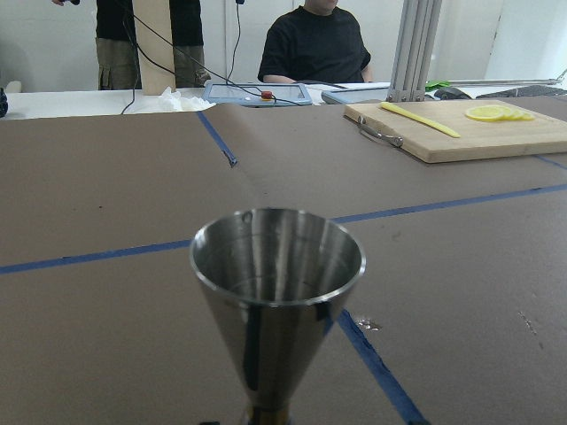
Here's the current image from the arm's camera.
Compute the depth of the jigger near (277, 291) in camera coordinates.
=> I'd estimate 0.141 metres.
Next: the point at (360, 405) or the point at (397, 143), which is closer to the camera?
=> The point at (360, 405), by the look of it.
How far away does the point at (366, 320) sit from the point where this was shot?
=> Roughly 0.261 metres from the viewpoint.
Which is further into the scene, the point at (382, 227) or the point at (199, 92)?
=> It's the point at (199, 92).
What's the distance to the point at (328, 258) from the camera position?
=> Around 0.131 metres.
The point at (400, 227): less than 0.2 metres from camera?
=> No
